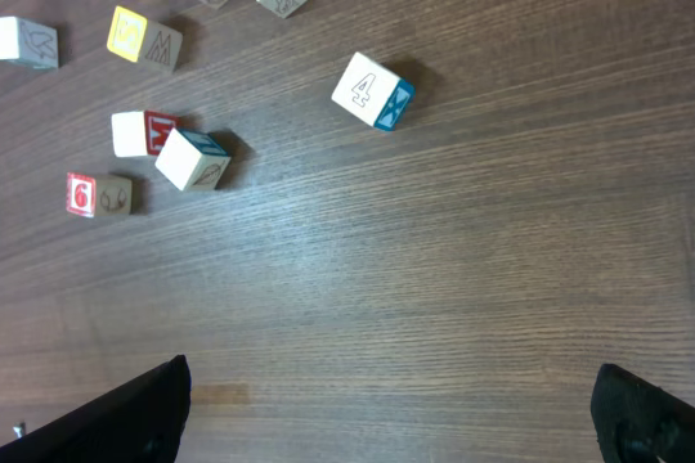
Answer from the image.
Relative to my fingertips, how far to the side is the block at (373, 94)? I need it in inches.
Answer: 0.4 in to the left
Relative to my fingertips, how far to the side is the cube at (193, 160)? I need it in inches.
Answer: 5.1 in to the left
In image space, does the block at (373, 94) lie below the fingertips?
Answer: no
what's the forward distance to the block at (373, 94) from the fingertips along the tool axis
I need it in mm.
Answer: about 165 mm
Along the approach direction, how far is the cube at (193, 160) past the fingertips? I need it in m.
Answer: about 0.191 m
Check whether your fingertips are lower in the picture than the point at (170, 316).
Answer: yes
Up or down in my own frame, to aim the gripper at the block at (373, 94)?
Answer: up
